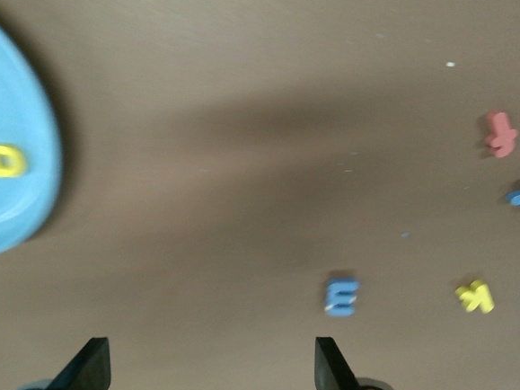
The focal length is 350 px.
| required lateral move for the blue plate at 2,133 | left |
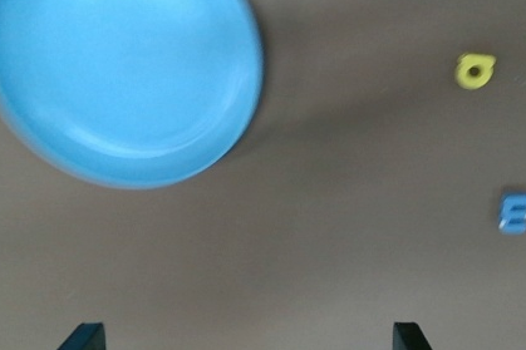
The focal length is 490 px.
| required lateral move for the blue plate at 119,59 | left |
